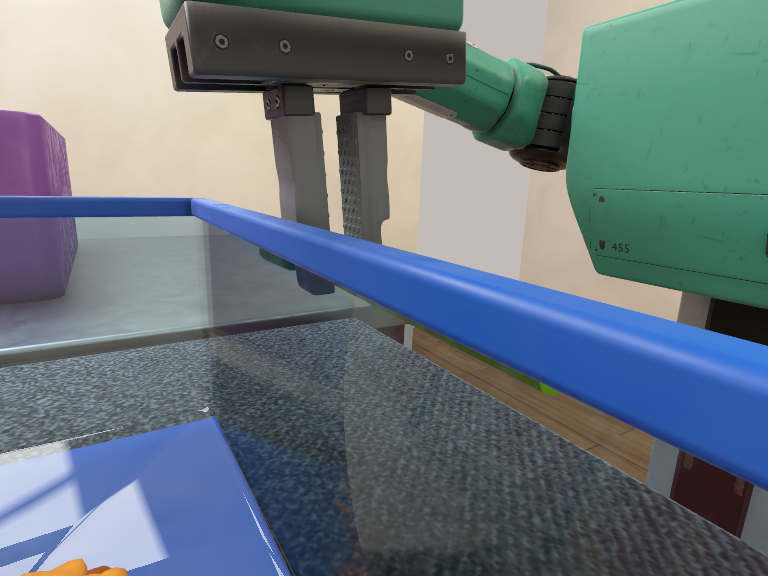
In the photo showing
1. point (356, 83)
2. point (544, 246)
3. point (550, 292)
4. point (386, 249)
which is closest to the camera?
point (550, 292)

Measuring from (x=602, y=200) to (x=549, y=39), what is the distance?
8.302 feet

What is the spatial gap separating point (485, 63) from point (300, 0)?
19.09 inches

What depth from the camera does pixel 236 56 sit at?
145 mm

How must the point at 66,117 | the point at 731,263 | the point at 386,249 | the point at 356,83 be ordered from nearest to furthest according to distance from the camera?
the point at 386,249
the point at 356,83
the point at 731,263
the point at 66,117

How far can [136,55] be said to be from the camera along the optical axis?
5.182ft

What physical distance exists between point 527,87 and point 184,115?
1.502 m

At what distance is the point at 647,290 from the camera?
7.368 ft

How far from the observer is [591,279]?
250.2 cm

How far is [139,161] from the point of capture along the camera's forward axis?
1.653m

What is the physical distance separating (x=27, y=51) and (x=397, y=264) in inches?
74.78

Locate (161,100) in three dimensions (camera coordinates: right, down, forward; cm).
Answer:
(-81.4, -68.6, 164.7)

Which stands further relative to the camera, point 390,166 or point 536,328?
point 390,166

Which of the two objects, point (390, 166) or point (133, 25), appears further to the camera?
point (390, 166)

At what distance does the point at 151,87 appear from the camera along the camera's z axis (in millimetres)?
1623

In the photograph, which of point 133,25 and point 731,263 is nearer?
point 731,263

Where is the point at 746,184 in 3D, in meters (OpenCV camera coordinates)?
(0.338, -0.096, 0.420)

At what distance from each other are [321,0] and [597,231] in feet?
1.638

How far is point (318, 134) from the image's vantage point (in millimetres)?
178

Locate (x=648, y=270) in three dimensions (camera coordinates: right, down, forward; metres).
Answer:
(0.308, -0.020, 0.525)

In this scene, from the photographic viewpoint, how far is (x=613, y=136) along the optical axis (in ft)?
1.717

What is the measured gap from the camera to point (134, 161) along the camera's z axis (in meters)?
1.644

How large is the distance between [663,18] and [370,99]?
458 mm
